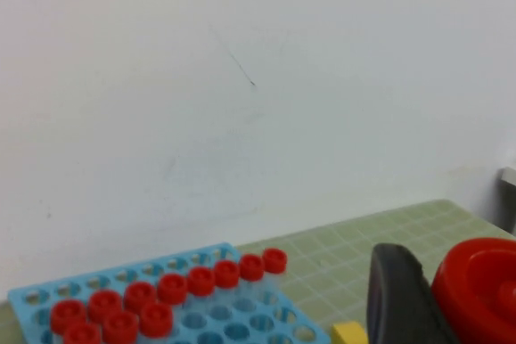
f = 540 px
Question: How wide does the cap located at (67, 312) measure, in centimetres? Just the number.
Answer: 3.0

Question: From this vantage point, how far off is the cap located at (67, 312), in centimetres? Just the number.
Answer: 44.6

